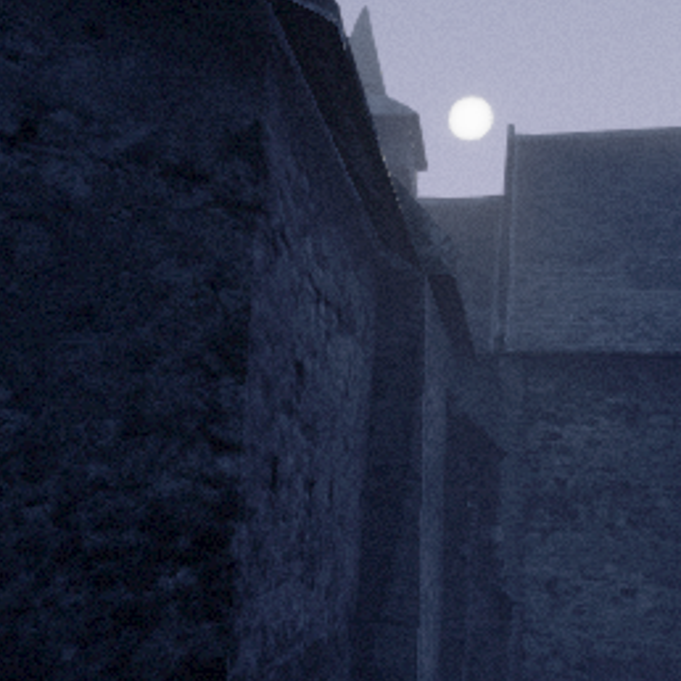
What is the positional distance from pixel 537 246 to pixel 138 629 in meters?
16.1

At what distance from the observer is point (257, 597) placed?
6079 mm

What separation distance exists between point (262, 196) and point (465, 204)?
17.1 m

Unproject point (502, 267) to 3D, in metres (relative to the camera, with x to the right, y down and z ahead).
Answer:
(3.51, -1.63, 19.13)

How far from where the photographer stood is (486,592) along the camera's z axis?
1485 centimetres

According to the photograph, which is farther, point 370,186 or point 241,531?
point 370,186

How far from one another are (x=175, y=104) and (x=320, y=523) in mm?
4324

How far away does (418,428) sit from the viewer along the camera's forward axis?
37.7ft

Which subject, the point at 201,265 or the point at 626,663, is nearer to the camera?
the point at 201,265

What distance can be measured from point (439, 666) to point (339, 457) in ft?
22.6

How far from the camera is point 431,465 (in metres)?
12.8

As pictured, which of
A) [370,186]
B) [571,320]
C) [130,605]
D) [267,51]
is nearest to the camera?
[130,605]

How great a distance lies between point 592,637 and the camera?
54.0 feet

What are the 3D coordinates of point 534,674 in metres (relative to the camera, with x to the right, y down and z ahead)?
(3.59, 6.31, 16.50)

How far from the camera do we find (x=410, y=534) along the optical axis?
11.3 meters

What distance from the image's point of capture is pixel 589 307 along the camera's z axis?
18132mm

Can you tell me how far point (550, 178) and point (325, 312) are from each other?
14.4 meters

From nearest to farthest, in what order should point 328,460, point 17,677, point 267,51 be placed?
point 17,677 → point 267,51 → point 328,460

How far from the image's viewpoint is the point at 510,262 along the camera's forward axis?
19465 millimetres

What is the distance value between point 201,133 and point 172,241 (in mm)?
833

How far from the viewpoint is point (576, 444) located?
56.4 ft

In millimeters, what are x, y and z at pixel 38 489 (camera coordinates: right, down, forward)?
(-1773, 866, 4784)

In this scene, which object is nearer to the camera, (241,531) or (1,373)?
(1,373)
